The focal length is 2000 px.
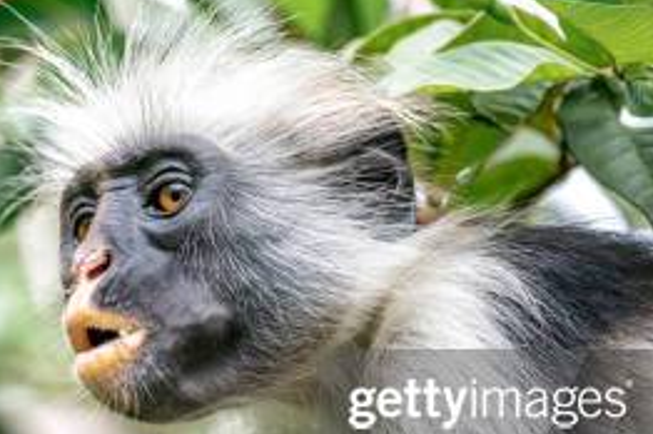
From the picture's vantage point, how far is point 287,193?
483 centimetres

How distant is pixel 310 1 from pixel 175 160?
1.03 metres

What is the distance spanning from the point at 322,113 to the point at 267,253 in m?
0.49

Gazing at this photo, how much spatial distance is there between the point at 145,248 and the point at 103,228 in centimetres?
12

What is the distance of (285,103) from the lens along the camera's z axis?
196 inches

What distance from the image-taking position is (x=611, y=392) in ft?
13.1

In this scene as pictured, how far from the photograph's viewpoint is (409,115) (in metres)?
4.82

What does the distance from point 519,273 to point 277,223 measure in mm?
709

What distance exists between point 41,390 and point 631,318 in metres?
4.07

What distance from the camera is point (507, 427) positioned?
402 cm

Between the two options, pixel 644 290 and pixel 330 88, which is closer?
pixel 644 290

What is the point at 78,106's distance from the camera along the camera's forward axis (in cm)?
533

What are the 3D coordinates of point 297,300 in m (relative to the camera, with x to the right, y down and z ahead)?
(-0.07, 0.19, 4.61)

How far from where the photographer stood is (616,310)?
4.15 meters

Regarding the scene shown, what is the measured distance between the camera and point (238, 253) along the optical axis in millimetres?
4583

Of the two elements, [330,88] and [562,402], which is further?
[330,88]

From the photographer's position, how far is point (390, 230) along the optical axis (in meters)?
4.73

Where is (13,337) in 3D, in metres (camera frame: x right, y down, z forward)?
(-1.27, 0.49, 8.06)

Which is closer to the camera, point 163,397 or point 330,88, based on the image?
point 163,397

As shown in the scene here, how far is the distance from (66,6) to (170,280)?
146cm

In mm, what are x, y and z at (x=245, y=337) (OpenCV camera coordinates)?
(-182, 273, 4502)
